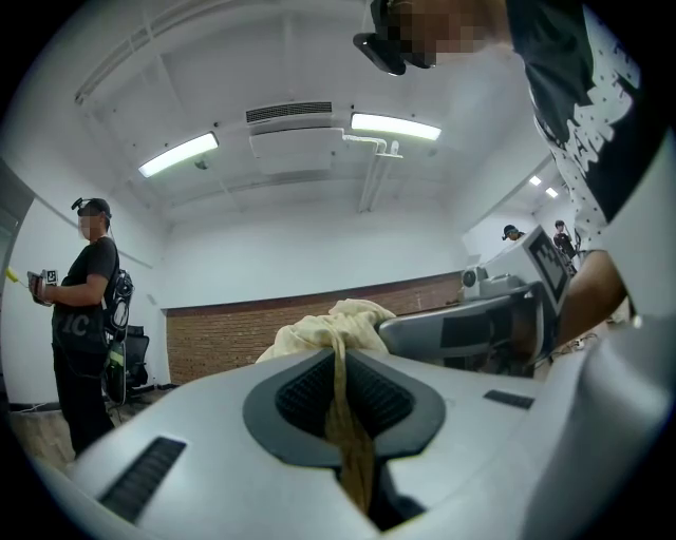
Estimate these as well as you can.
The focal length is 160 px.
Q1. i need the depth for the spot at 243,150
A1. 177.6 centimetres.

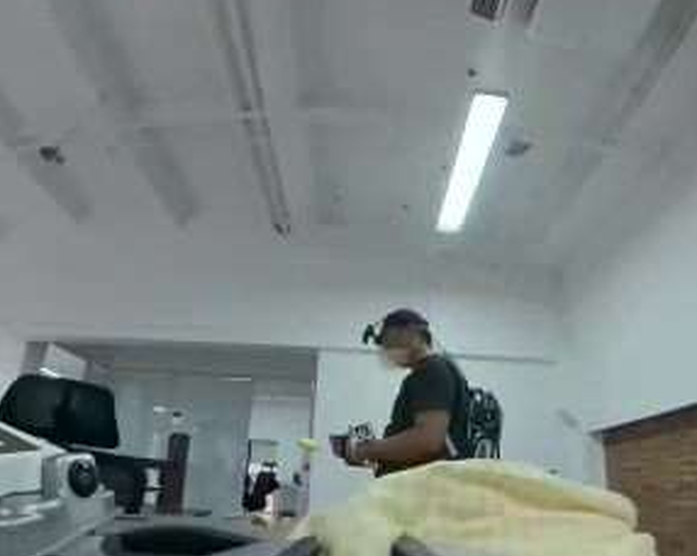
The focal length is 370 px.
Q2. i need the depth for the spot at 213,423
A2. 478.7 centimetres.

